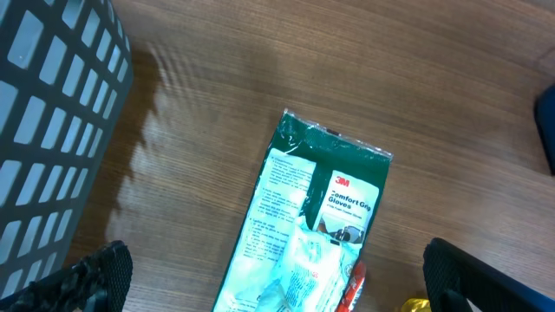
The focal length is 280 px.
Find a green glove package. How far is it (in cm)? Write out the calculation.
Position in the image: (323, 174)
Edge pixels: (248, 210), (360, 248)
Size in the image = √((360 − 248)² + (248 − 210)²) = 118 px
Physical size ≈ 12.4 cm
Distance from the camera = focal length × physical size ÷ size in the image = 280 × 12.4 ÷ 118 = 29.4 cm
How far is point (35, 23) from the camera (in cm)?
13.8
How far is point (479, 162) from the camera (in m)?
0.35
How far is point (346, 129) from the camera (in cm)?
33.0
